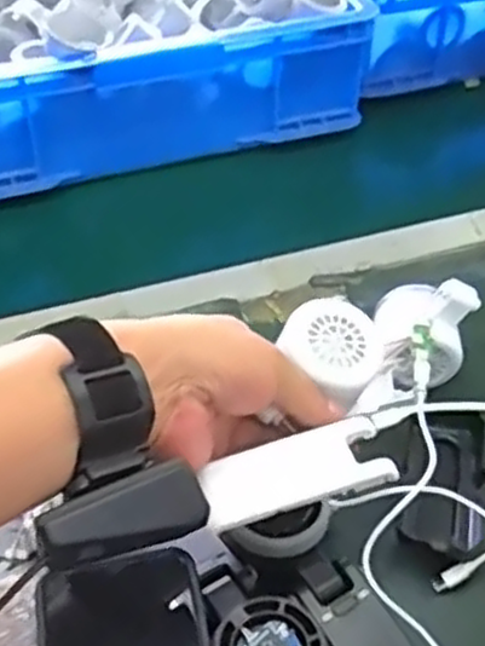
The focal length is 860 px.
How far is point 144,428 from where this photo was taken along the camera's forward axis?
0.382m

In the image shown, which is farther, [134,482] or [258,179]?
[258,179]

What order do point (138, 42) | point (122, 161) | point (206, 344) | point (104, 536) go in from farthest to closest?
point (122, 161) → point (138, 42) → point (206, 344) → point (104, 536)

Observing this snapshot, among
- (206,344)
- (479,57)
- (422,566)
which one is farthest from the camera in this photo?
(479,57)

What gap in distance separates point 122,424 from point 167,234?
18.98 inches

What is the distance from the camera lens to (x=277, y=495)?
0.435 meters

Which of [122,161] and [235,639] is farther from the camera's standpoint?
[122,161]

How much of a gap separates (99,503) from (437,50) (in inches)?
26.43

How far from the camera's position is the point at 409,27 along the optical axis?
2.792ft

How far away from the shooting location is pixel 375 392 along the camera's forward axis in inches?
22.83

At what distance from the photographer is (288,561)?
18.59 inches

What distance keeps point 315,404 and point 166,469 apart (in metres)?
0.107

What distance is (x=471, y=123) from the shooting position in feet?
3.173

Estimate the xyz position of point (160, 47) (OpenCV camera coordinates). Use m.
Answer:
(-0.067, -0.226, 0.724)

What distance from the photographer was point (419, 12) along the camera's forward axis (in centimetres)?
84.4

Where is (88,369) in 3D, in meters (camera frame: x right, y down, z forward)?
(-0.065, 0.020, 0.372)

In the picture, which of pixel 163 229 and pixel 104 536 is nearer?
pixel 104 536

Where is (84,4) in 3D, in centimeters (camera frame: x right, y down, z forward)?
(-13.8, -28.0, 77.9)

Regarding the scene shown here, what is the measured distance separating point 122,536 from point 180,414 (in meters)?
0.067

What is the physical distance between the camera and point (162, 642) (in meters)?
0.474

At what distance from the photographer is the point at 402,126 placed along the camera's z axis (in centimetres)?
93.3

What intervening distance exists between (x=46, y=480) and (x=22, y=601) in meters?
0.111

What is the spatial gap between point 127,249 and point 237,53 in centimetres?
20.9
